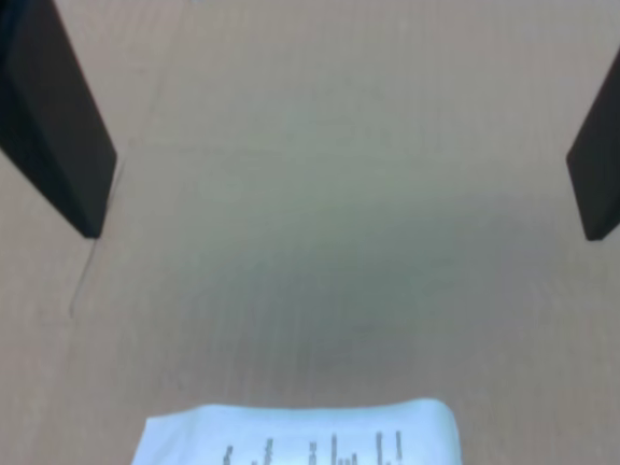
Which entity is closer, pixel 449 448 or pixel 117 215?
pixel 449 448

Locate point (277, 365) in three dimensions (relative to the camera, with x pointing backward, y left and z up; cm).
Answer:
(-21.0, 1.0, -4.2)

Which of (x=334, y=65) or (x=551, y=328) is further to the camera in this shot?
(x=334, y=65)

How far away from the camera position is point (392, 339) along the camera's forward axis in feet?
0.699

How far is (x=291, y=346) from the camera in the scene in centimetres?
21.3

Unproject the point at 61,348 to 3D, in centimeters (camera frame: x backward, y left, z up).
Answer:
(-21.6, 7.9, -3.7)

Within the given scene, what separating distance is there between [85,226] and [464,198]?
0.532ft

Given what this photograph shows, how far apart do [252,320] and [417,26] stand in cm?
16.1

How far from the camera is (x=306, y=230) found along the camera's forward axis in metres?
0.239

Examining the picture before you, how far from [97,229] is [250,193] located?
135 mm

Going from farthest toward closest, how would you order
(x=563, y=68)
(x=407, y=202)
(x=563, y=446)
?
(x=563, y=68)
(x=407, y=202)
(x=563, y=446)

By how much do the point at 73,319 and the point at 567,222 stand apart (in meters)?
0.173

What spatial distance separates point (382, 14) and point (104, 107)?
0.428ft

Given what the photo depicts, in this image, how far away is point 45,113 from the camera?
0.313 feet

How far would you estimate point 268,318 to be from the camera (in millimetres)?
219

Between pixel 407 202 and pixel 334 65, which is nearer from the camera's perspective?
pixel 407 202

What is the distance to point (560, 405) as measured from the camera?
20.0cm

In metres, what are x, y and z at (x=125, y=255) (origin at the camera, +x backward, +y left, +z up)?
(-0.235, 0.065, -0.008)

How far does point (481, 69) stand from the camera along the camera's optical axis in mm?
282

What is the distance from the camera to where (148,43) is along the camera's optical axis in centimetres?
30.0

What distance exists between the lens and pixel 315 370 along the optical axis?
0.682 ft

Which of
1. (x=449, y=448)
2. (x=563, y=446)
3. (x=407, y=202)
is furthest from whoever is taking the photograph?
(x=407, y=202)

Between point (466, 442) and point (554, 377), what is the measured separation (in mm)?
36
